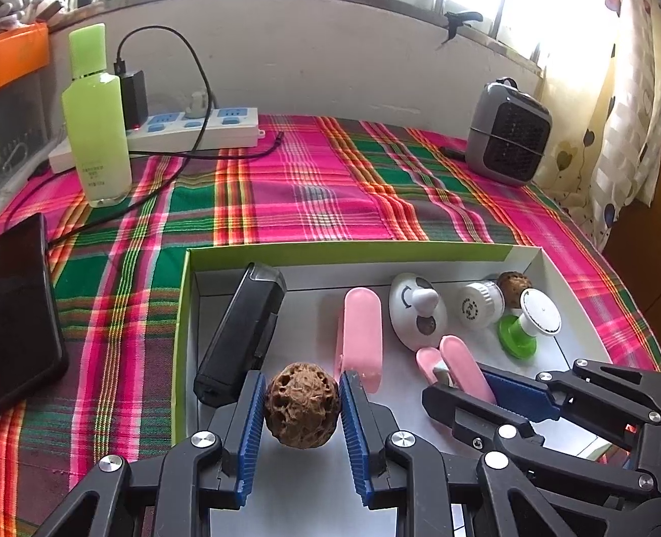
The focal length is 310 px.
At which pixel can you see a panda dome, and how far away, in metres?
(418, 306), 0.151 metres

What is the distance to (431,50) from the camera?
17.33 inches

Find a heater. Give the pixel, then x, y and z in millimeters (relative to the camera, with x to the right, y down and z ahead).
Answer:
[509,139], at (232, -169, 329)

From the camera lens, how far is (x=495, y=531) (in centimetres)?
4.0

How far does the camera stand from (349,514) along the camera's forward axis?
0.096m

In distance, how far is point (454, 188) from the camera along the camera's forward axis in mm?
322

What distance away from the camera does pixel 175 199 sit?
0.221m

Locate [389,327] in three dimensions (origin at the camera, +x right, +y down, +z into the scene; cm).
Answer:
(3.3, 3.2, 16.5)

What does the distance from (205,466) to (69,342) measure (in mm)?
125

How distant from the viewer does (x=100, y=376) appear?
115mm

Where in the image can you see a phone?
(16, 311)

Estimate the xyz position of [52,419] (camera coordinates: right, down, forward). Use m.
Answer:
(-0.133, 0.070, 0.091)

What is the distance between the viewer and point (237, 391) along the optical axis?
4.17 inches

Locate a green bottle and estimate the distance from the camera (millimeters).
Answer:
[97,124], 165 millimeters

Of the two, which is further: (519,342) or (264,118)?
(264,118)

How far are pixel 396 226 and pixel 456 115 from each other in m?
0.460

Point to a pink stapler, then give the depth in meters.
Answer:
(361, 331), 0.134 meters

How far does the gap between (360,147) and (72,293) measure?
327mm

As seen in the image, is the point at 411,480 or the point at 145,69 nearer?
the point at 411,480

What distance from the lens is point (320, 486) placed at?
0.337ft

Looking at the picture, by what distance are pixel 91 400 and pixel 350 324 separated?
0.428 ft

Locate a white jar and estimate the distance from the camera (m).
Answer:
[481,304], 0.161 m
